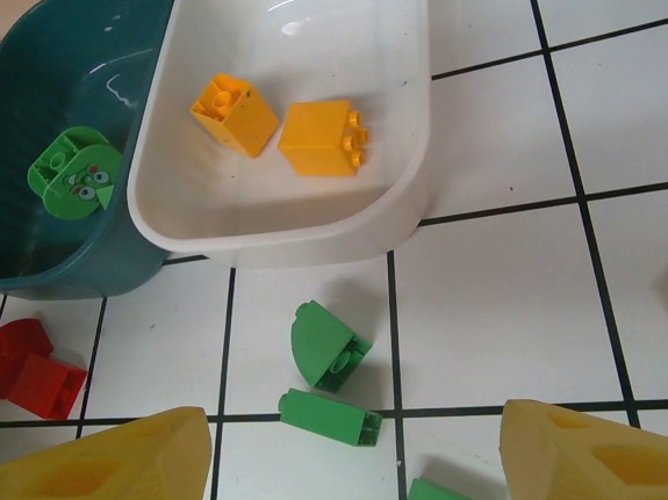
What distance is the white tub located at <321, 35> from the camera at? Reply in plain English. The camera is 33.4 cm from the white tub located at <321, 35>.
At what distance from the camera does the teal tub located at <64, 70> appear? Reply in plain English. The teal tub located at <64, 70> sits about 39.4 cm away.
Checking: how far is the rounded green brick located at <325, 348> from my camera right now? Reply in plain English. It's 21.2 cm away.
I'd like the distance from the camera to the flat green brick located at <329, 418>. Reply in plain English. 19.9 cm or so.
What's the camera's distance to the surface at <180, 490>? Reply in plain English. The depth is 7.9 cm.
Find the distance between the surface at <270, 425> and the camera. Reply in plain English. Roughly 23.9 cm from the viewpoint.
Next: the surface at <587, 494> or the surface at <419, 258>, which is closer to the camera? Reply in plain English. The surface at <587, 494> is nearer the lens.
